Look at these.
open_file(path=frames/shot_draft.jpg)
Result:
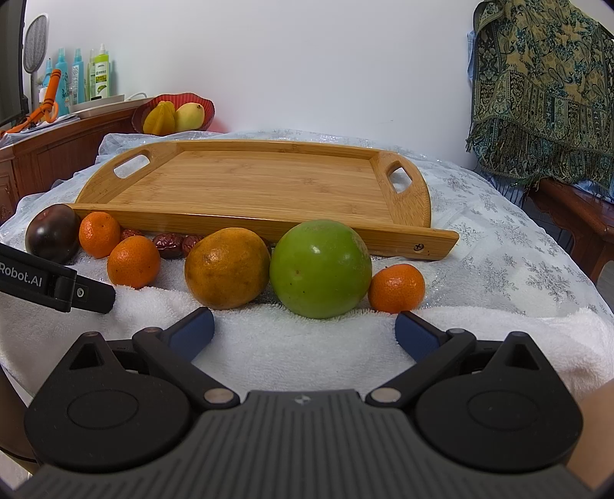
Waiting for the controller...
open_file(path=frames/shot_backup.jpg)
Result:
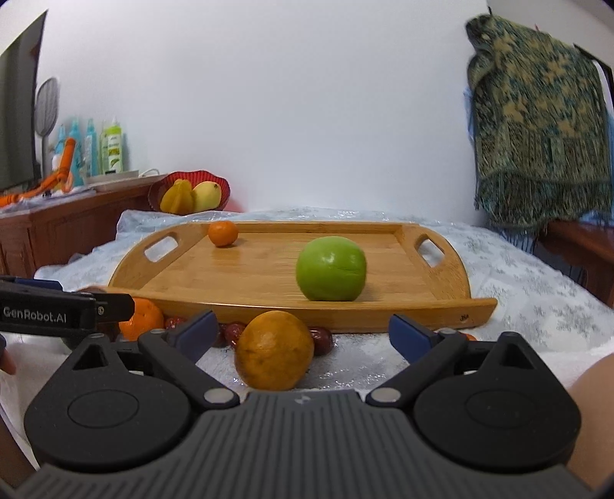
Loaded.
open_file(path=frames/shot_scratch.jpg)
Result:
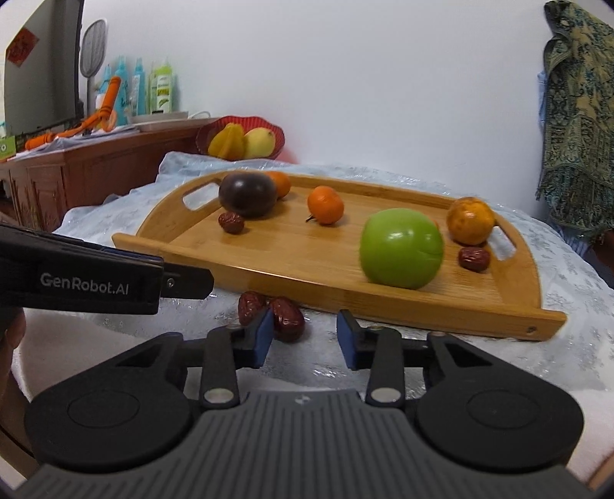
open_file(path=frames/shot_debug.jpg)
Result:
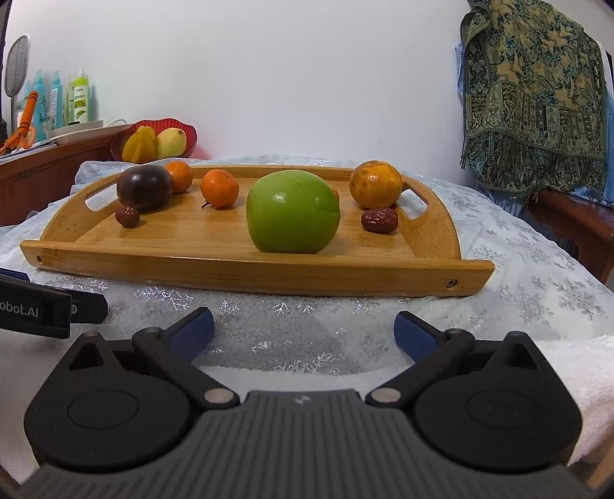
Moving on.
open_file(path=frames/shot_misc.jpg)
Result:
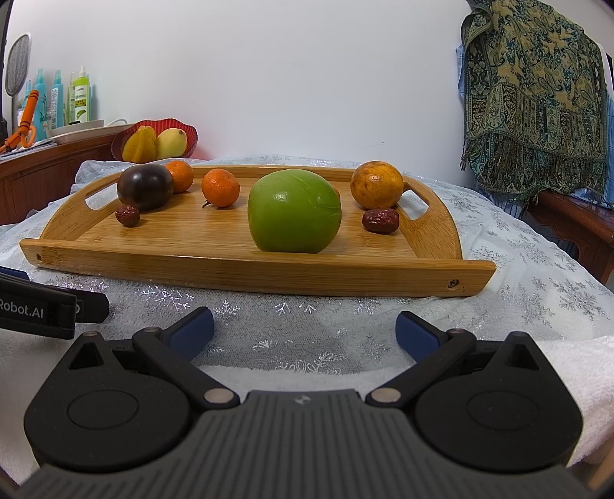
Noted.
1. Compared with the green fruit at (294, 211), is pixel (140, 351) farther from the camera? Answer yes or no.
No
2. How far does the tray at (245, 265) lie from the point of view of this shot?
154 millimeters
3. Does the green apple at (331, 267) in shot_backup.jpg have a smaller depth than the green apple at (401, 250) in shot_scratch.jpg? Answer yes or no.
No
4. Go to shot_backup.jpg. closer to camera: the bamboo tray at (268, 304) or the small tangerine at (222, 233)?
The bamboo tray
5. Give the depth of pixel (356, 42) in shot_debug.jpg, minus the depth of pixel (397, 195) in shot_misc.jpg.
318 millimeters
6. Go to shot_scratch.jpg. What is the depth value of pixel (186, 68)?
739 millimeters
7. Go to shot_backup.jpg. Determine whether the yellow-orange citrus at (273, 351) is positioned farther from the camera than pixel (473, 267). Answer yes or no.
No
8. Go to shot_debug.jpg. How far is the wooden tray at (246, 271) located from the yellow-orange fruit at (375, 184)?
153 millimeters
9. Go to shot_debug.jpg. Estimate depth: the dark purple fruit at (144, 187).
243 millimeters
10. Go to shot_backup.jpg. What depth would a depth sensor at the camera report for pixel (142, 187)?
636 millimeters
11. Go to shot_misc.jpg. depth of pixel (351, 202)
297 millimeters
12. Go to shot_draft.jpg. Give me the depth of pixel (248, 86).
684 millimeters
